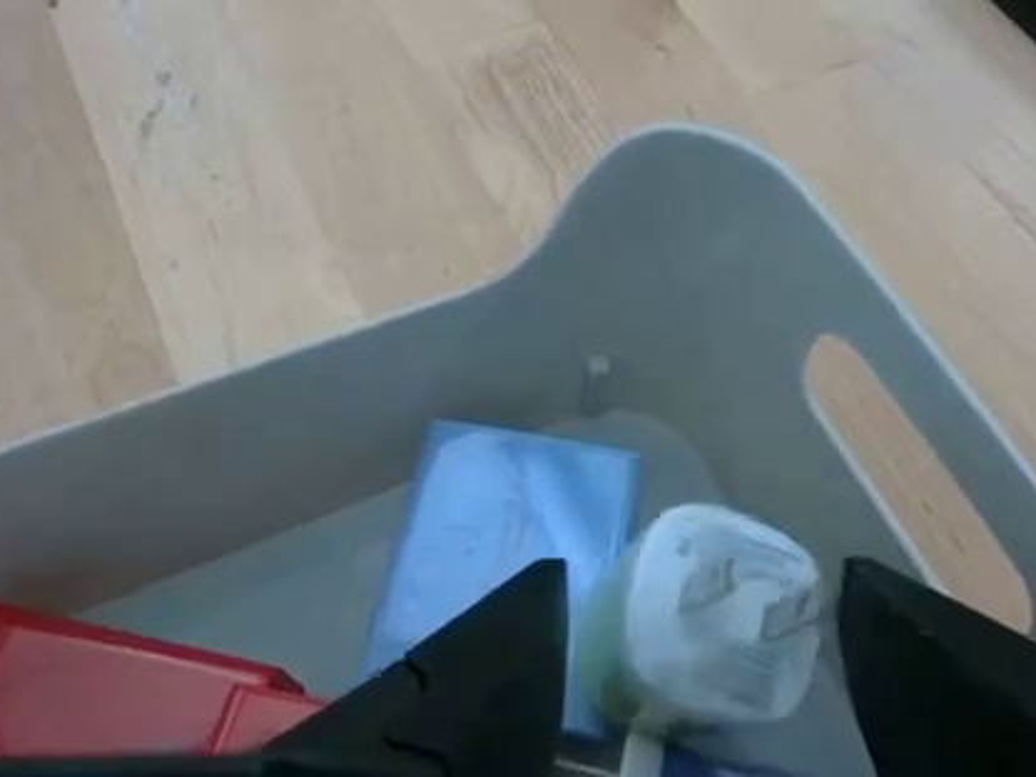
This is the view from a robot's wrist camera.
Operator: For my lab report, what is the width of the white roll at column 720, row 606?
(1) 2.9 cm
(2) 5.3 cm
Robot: (1) 2.9 cm
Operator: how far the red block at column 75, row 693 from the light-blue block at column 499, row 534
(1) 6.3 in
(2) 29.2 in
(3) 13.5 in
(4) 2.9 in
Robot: (4) 2.9 in
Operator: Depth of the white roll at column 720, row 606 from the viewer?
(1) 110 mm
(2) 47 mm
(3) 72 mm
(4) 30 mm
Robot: (1) 110 mm
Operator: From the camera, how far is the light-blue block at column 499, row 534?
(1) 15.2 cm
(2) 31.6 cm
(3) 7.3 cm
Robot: (1) 15.2 cm
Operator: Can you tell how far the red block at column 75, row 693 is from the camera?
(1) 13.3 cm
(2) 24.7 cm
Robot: (1) 13.3 cm
